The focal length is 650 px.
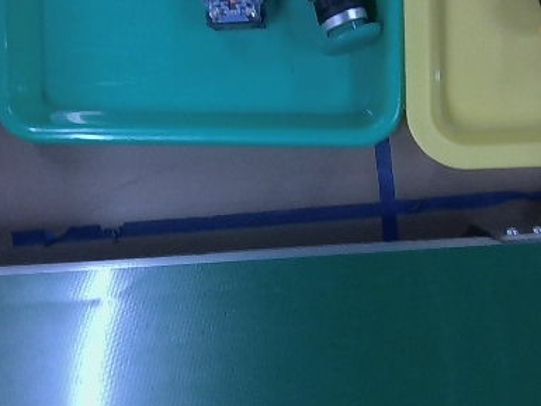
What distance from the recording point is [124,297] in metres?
0.38

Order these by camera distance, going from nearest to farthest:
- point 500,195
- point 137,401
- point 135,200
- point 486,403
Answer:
point 486,403
point 137,401
point 500,195
point 135,200

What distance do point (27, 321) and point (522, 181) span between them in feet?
1.02

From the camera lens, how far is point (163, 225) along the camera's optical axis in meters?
0.44

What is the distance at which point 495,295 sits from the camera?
1.155 ft

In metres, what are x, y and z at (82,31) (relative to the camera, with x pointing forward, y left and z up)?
(0.431, 0.118, 0.109)

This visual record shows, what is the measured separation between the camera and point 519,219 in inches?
16.26

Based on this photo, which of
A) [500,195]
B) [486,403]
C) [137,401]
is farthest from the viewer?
[500,195]

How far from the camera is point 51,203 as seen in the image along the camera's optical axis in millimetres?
447

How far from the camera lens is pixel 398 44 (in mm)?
386

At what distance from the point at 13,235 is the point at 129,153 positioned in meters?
0.10

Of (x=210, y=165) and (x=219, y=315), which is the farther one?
(x=210, y=165)

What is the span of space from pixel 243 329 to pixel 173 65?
174 mm

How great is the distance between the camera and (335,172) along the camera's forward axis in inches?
16.68

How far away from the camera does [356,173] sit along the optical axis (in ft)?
1.39

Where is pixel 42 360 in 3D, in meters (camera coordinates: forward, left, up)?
(0.386, 0.128, -0.089)

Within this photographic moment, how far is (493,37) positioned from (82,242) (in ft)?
0.98

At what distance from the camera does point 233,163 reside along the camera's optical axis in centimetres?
43.0

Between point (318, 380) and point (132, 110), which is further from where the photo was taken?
point (132, 110)

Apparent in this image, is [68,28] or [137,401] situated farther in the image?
[68,28]

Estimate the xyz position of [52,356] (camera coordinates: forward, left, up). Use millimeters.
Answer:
(385, 123, -87)

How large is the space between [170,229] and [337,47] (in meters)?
0.16

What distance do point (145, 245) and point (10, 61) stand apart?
139mm
